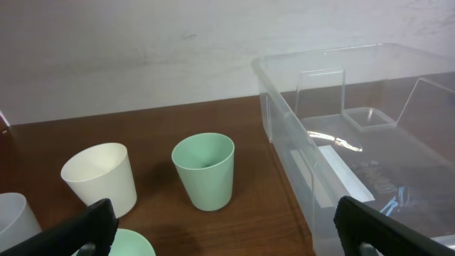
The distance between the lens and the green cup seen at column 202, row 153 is thirteen inches.
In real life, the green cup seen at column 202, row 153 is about four inches long.
